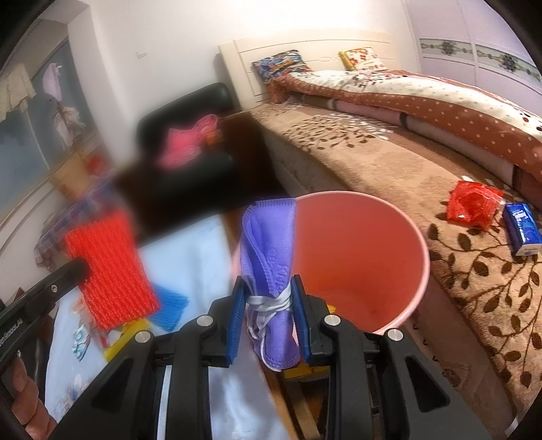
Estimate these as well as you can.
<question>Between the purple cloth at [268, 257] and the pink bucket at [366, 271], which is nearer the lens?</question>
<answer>The purple cloth</answer>
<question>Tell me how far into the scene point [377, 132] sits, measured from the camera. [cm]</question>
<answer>45.4 cm</answer>
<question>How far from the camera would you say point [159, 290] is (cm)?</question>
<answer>27.1 cm</answer>
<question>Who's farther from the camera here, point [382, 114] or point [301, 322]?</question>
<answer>Point [382, 114]</answer>
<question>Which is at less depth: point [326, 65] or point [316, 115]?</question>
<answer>Point [316, 115]</answer>
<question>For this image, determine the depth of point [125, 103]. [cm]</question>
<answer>121.1 cm</answer>
